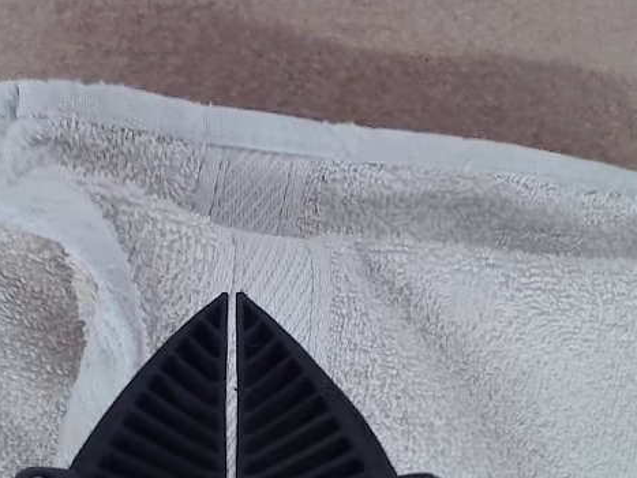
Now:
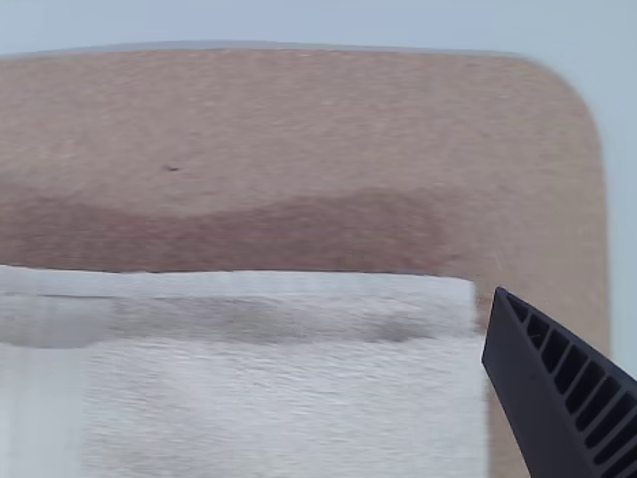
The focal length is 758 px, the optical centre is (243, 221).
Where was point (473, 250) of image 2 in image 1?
out of view
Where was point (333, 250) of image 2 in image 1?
[525, 123]
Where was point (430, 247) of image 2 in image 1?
[620, 138]
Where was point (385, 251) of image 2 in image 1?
[578, 135]
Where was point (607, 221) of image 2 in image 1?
out of view
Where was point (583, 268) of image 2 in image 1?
out of view
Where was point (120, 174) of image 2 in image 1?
out of view
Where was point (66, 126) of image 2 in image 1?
out of view
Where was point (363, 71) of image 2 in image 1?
out of view
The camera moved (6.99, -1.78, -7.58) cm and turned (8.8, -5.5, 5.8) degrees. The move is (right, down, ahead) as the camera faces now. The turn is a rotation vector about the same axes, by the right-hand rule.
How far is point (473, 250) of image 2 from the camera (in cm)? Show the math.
In image 1: out of view, so can't triangulate
Estimated depth ≈ 28.1 cm
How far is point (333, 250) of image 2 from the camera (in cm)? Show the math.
In image 1: (525, 123)
Lens distortion: too large to triangulate
Estimated depth ≈ 28.1 cm
